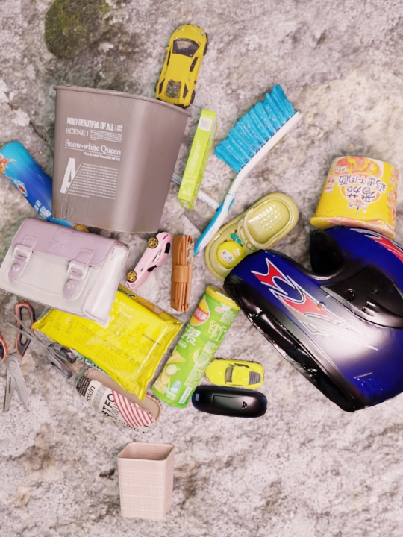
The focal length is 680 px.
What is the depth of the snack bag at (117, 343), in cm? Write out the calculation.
Endpoints: (35, 322), (146, 391)
Real size: about 23.3 cm
Size in the image = sqrt((146 - 35)^2 + (391 - 322)^2) = 131 px
Distance from the camera = focal length * real size / size in the image = 680 * 23.3 / 131 = 120.9 cm
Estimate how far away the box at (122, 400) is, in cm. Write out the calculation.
Endpoints: (75, 380), (156, 421)
Real size: about 16.5 cm
Size in the image = sqrt((156 - 75)^2 + (421 - 380)^2) = 91 px
Distance from the camera = focal length * real size / size in the image = 680 * 16.5 / 91 = 123.3 cm
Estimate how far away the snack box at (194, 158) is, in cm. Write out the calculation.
Endpoints: (211, 110), (183, 207)
Real size: about 17.3 cm
Size in the image = sqrt((211 - 183)^2 + (207 - 110)^2) = 101 px
Distance from the camera = focal length * real size / size in the image = 680 * 17.3 / 101 = 116.5 cm
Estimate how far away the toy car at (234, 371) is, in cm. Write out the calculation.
Endpoints: (205, 370), (264, 377)
Real size: about 10.4 cm
Size in the image = sqrt((264 - 205)^2 + (377 - 370)^2) = 59 px
Distance from the camera = focal length * real size / size in the image = 680 * 10.4 / 59 = 119.9 cm
